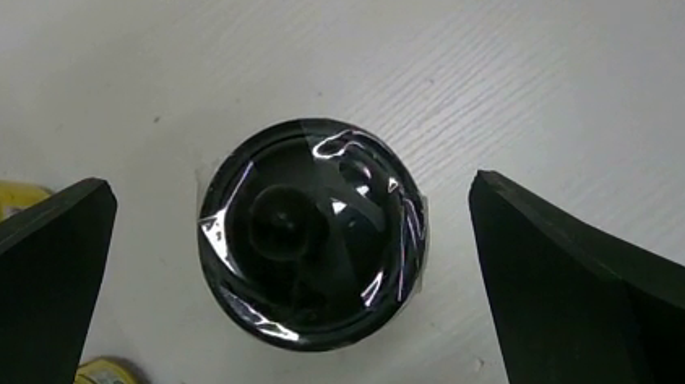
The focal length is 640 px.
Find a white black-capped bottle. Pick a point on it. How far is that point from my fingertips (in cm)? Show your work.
Where the fingertips would meet: pixel (290, 190), depth ≈ 14.9 cm
White black-capped bottle: pixel (312, 235), depth ≈ 16.4 cm
Ahead = object depth − fingertip depth = 16.4 − 14.9 = 1.5 cm
Right of the fingertips ≈ 0.5 cm
Down from the fingertips ≈ 1.4 cm
Distance = √(ahead² + right² + down²) = √(1.5² + 0.5² + 1.4²) = 2.1 cm
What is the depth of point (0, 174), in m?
0.30
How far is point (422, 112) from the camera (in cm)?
28.4
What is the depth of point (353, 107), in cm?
28.8
